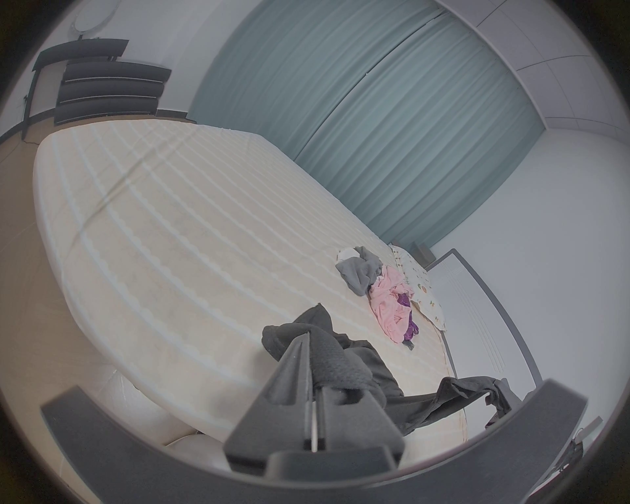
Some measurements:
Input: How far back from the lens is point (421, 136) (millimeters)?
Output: 1195 mm
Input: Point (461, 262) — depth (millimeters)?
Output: 1153 mm
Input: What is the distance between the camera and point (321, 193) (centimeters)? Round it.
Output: 114 cm
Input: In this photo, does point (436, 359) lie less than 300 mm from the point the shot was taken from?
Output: No
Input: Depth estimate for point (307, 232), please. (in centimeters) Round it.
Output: 65 cm
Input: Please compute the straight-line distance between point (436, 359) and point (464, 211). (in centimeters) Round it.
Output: 153 cm
